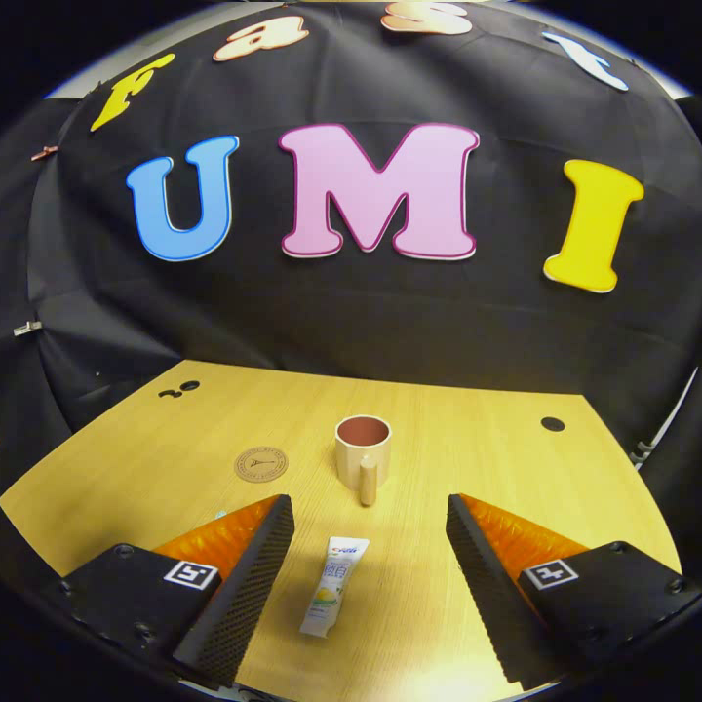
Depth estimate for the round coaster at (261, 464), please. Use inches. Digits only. 18.1
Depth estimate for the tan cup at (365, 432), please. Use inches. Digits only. 17.6
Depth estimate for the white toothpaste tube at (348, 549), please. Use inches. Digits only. 11.2
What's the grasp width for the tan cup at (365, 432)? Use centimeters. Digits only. 7.0
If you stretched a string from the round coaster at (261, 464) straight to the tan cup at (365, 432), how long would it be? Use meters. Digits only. 0.182
